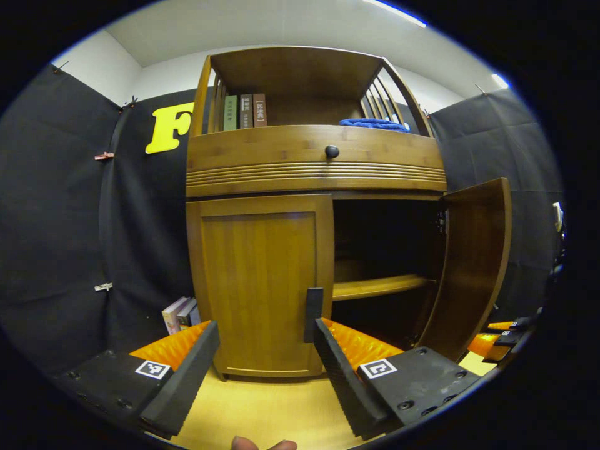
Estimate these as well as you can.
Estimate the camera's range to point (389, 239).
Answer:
0.644 metres
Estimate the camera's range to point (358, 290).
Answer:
0.400 metres
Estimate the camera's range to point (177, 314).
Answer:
0.500 metres
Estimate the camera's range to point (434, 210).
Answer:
0.404 metres
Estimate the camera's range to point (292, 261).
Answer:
0.373 metres
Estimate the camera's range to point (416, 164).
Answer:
0.364 metres
